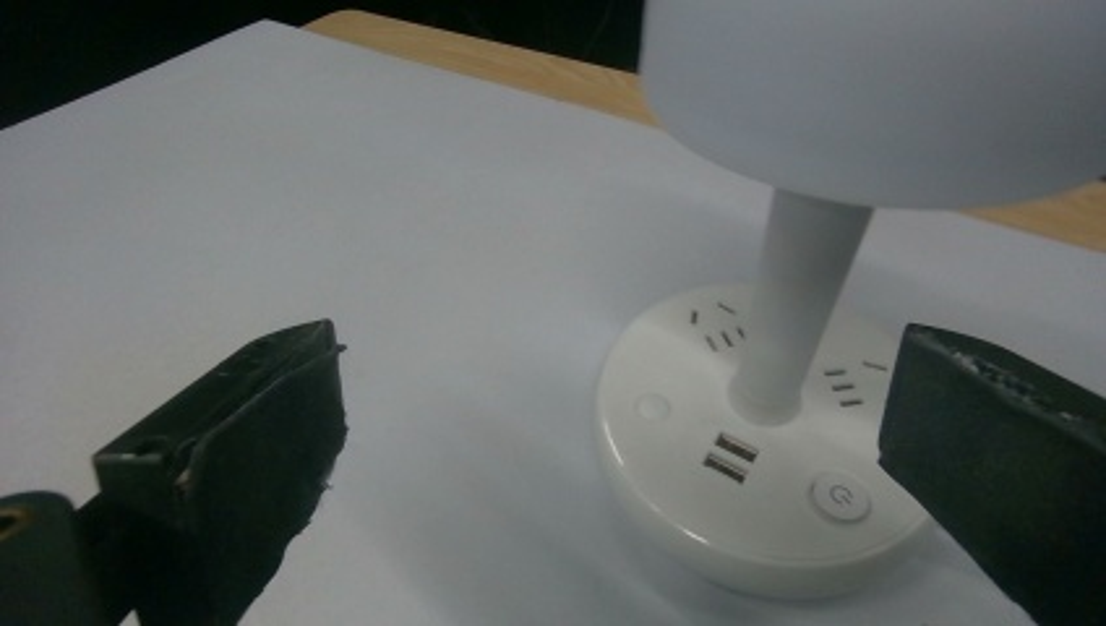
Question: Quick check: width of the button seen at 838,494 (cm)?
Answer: About 1.6 cm.

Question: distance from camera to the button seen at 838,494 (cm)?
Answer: About 17.1 cm.

